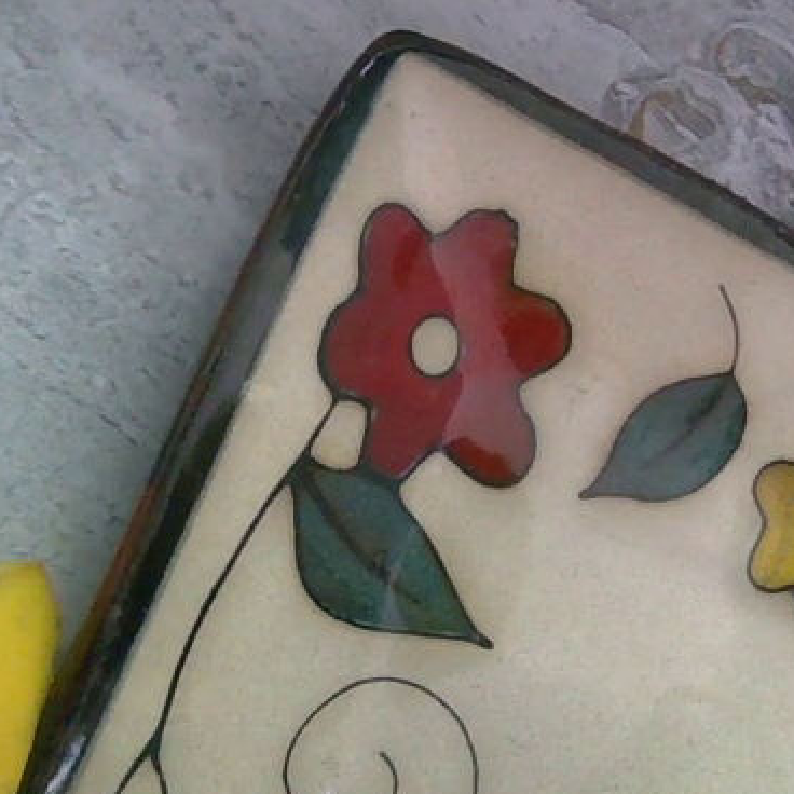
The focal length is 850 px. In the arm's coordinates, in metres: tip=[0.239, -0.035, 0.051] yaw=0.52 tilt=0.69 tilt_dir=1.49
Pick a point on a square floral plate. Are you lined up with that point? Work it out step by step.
Square floral plate: at (553, 495)
Going straight down, the gripper lands at: (409, 569)
Gap right in the picture ≈ 0.023 m
Gap up in the picture ≈ 0.009 m
Picture right, in the arm's axes = (cos(yaw), sin(yaw)) = (cos(0.52), sin(0.52)) = (0.868, 0.497)
Picture up, in the arm's axes = (-sin(yaw), cos(yaw)) = (-0.497, 0.868)
Move = gap right × picture right + gap up × picture up = 0.023 × (0.868, 0.497) + 0.009 × (-0.497, 0.868) = (0.015, 0.019) m
Target = tip + move = (0.239, -0.035) + (0.015, 0.019) = (0.254, -0.016) m
Length of the move = √(0.015² + 0.019²) = 0.024 m
Lined up (within 0.02 m)? 0.024 ≥ 0.02, so no
